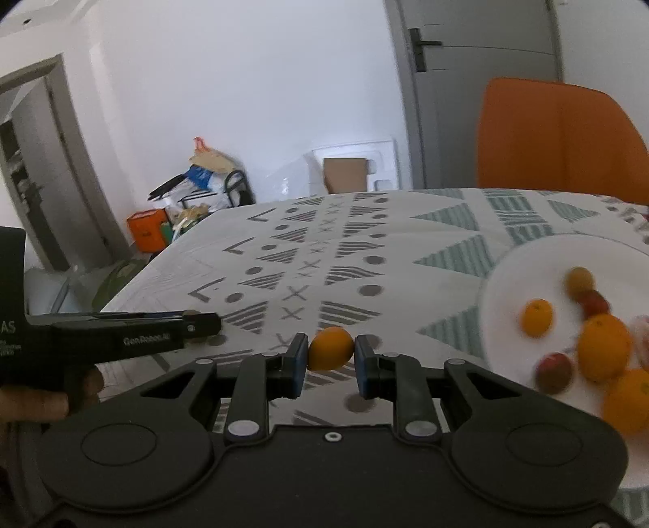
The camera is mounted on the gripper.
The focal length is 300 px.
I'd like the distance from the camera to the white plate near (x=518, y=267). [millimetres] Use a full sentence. Relative to the camera, the white plate near (x=518, y=267) sits at a depth of 193 millimetres.
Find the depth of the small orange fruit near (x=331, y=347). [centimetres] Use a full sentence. The distance from the camera to the small orange fruit near (x=331, y=347) is 12.5 centimetres.
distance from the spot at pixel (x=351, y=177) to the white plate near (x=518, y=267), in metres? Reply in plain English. Straight-line distance, the spot at pixel (x=351, y=177) to the white plate near (x=518, y=267): 1.499 metres.
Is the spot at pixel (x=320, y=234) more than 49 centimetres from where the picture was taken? No.
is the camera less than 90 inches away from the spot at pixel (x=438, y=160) Yes.
